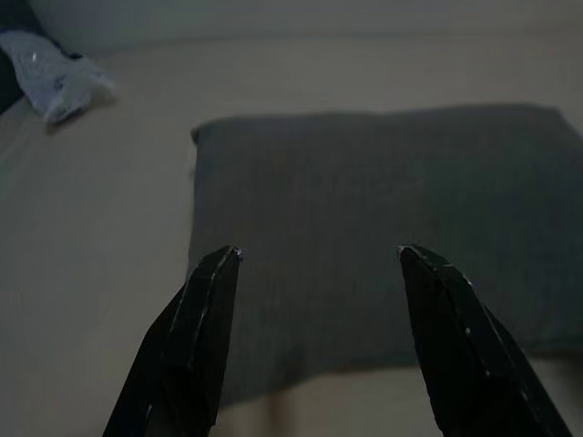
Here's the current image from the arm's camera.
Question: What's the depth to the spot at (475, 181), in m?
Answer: approximately 0.279 metres

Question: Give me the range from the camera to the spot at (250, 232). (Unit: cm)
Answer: approximately 27.0 centimetres

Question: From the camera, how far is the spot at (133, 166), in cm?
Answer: approximately 49.9 centimetres

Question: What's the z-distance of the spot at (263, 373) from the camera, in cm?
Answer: approximately 24.3 centimetres

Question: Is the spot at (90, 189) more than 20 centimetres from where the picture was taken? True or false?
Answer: true

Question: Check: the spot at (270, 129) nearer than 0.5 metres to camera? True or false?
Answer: true

